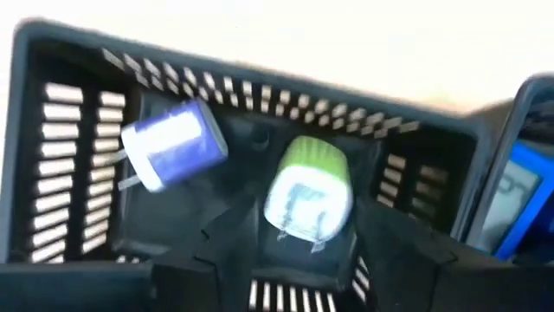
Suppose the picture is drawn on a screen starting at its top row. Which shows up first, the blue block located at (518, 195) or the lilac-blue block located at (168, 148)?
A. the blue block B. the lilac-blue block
B. the lilac-blue block
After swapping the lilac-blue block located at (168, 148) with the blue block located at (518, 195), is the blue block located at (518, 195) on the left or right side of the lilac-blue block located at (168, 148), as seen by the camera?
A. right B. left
B. left
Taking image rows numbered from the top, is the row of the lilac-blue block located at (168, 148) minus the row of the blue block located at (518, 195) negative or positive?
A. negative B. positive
A. negative
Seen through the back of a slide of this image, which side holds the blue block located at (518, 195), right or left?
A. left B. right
A. left
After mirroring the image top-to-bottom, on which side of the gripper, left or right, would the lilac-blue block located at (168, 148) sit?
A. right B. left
B. left
